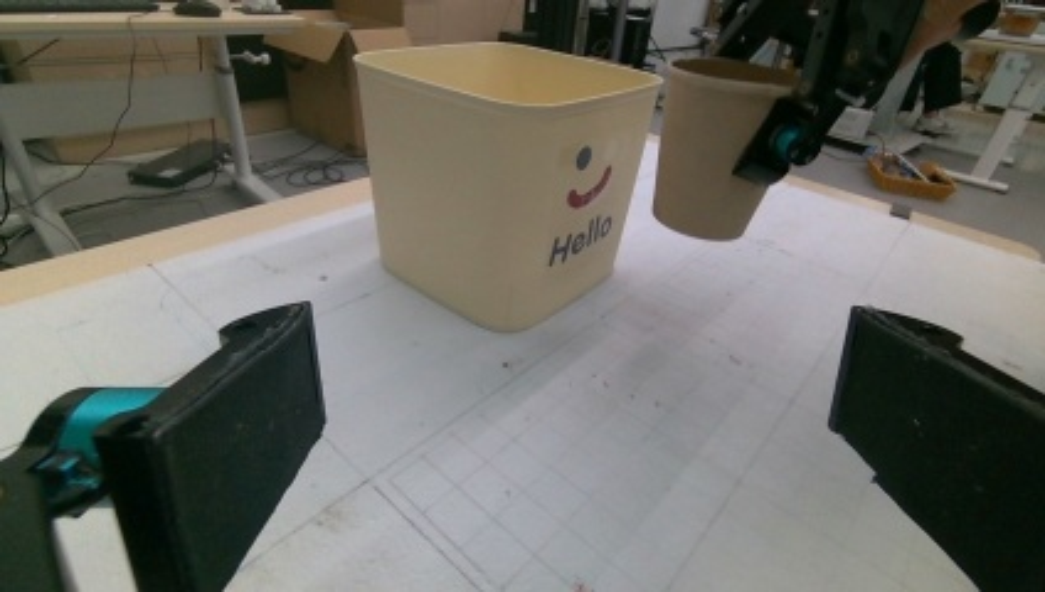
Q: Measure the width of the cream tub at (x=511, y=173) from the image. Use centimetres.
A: 17.9 centimetres.
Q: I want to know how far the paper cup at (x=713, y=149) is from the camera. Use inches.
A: 10.6 inches.
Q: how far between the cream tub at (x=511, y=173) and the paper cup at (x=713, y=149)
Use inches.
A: 4.1 inches.
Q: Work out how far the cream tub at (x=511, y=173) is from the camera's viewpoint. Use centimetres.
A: 28.6 centimetres.
